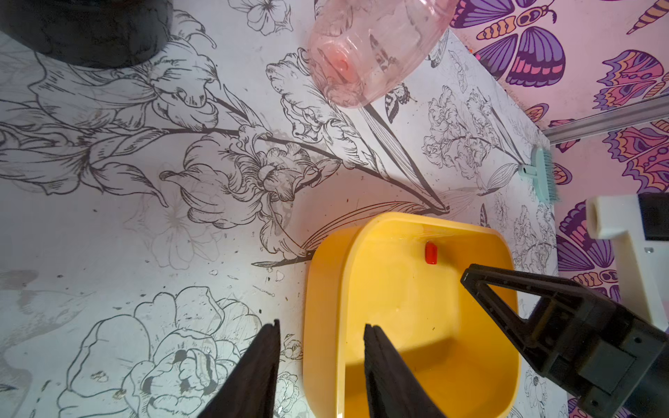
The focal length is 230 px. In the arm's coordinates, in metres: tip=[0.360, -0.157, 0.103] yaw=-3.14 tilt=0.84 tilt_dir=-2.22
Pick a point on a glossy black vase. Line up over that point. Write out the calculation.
Glossy black vase: pixel (98, 33)
Going straight down, the gripper lands at: (254, 298)
Gap right in the image ≈ -0.094 m
Gap up in the image ≈ 0.134 m
Image right, in the arm's axes = (cos(yaw), sin(yaw)) = (cos(-3.14), sin(-3.14)) = (-1.000, -0.002)
Image up, in the arm's axes = (-sin(yaw), cos(yaw)) = (0.002, -1.000)
Move = gap right * image right + gap up * image up = -0.094 * (-1.000, -0.002) + 0.134 * (0.002, -1.000) = (0.094, -0.134) m
Goal = tip + move = (0.360, -0.157) + (0.094, -0.134) = (0.454, -0.291) m
Distance to move = sqrt(0.094^2 + (-0.134)^2) = 0.164 m
Lined up to begin with (within 0.02 m)? 0.164 >= 0.02, so no
